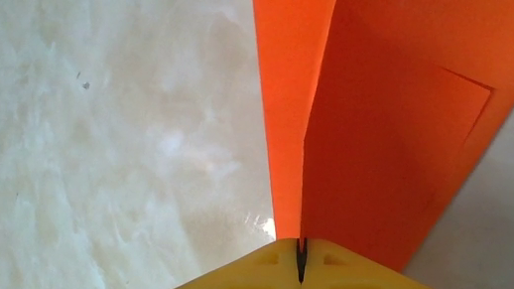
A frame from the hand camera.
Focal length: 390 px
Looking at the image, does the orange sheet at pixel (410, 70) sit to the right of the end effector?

Yes.

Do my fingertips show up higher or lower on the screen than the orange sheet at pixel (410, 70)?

Lower.

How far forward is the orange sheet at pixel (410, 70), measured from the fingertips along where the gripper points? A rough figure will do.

23 mm.

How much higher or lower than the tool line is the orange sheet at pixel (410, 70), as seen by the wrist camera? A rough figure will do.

40 mm up.

